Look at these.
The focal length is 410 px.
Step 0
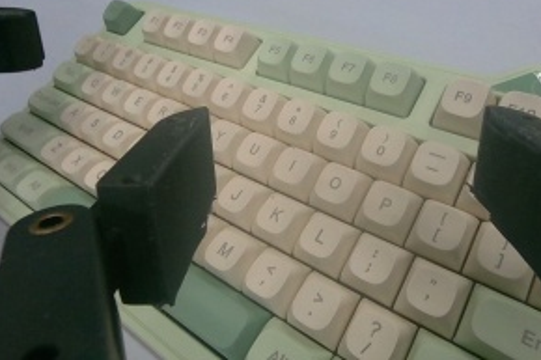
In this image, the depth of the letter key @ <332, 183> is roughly 143 millimeters.
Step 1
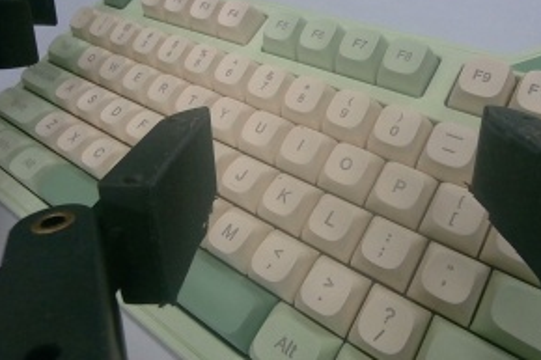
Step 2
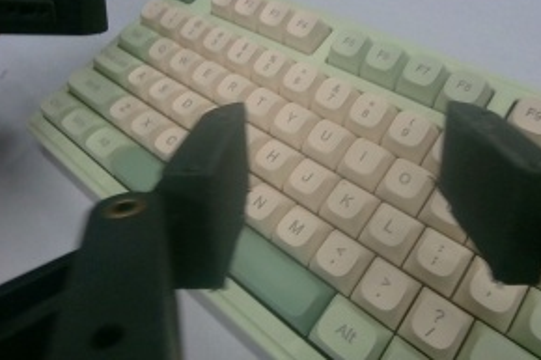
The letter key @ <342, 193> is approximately 16 millimeters in width.
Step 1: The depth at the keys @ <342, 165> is 137 millimeters.
